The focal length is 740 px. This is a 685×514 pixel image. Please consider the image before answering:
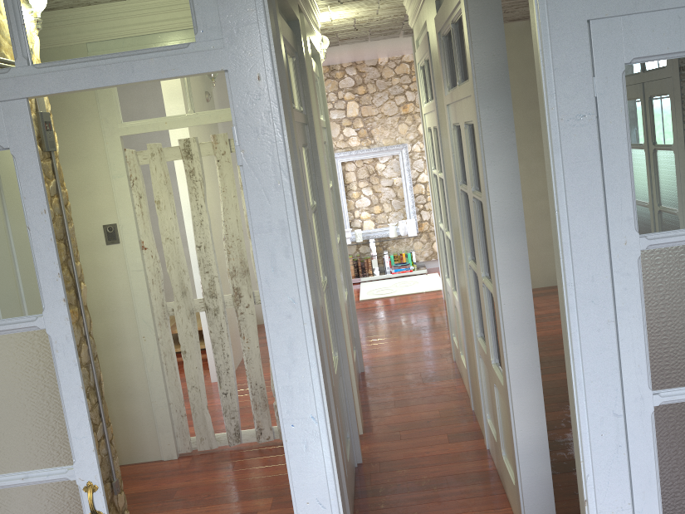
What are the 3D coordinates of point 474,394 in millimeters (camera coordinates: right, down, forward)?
(882, 913, 4904)

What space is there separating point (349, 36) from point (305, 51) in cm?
299

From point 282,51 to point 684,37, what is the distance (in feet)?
5.48

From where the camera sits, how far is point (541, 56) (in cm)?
185

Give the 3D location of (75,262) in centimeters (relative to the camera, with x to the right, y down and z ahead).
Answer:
(-129, 3, 361)

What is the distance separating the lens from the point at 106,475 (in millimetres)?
3685

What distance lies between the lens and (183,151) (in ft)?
15.6

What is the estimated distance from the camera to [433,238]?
10.4 meters

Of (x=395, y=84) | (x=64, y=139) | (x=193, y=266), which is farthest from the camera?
(x=395, y=84)

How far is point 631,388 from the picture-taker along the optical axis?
6.44ft

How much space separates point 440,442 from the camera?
4.69m

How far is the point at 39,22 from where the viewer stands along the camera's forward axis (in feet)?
6.16

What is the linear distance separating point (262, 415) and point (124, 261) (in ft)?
4.52

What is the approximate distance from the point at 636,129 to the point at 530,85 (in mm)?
6487

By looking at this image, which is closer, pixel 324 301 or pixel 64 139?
pixel 324 301

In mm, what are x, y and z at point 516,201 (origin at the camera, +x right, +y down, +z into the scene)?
(736, -235, 3072)

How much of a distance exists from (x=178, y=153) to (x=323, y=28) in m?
2.51

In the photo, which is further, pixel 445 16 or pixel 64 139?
pixel 64 139

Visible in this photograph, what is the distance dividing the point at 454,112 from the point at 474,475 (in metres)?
2.04

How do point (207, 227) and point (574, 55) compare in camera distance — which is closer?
point (574, 55)

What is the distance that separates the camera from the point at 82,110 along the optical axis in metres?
4.71

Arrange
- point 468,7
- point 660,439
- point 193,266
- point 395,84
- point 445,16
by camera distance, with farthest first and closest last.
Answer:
point 395,84 > point 193,266 > point 445,16 > point 468,7 > point 660,439

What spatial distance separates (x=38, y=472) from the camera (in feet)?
6.81
